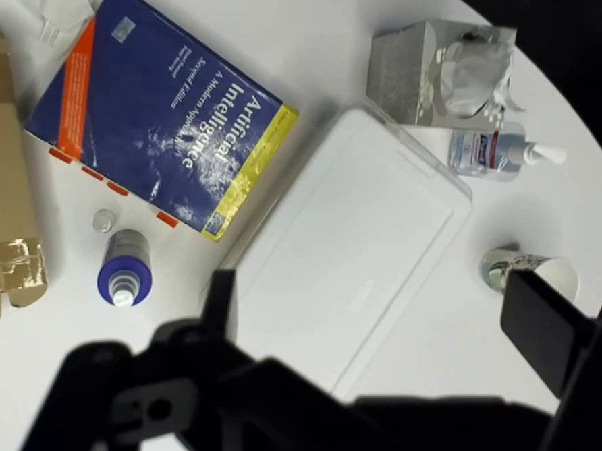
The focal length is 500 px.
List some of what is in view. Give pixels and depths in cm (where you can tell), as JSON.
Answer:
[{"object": "open cup", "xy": [529, 262]}, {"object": "tissue box", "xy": [397, 79], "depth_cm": 55.4}, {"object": "tub", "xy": [346, 245], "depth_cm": 56.1}, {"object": "book", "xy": [156, 117], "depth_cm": 52.4}, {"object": "sanitizer", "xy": [491, 153], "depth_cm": 66.8}]

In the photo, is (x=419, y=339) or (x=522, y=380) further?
(x=522, y=380)

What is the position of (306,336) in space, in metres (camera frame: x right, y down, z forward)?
(0.006, 0.128, 0.566)

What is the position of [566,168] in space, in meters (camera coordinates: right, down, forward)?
(0.390, -0.083, 0.754)

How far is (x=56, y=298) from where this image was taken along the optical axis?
570 mm

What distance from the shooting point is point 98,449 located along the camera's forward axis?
3.17 inches

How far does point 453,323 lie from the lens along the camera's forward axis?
75.1cm

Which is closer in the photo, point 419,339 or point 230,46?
point 230,46

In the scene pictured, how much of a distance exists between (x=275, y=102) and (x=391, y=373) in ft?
1.417

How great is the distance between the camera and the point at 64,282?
56.9 centimetres

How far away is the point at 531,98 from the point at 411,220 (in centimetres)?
29.1

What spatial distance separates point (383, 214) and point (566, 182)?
1.185 feet

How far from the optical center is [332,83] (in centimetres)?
61.0

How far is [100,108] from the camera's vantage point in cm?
50.5

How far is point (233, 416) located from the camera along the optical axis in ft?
0.302

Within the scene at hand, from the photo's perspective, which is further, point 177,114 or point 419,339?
point 419,339

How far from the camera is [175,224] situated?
0.584 metres

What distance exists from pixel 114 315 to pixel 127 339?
1.39 inches
